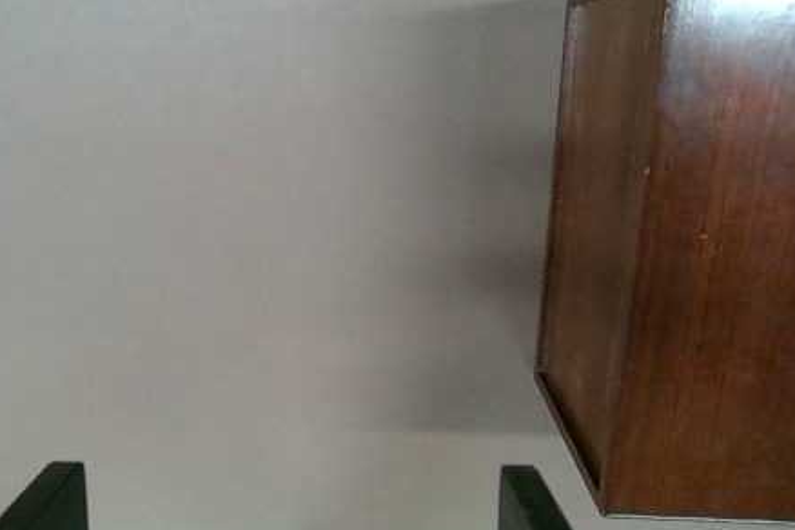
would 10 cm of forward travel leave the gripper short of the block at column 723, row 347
Yep.

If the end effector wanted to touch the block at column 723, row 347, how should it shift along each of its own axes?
24.6 cm to the right; 2.8 cm down; 26.1 cm forward.

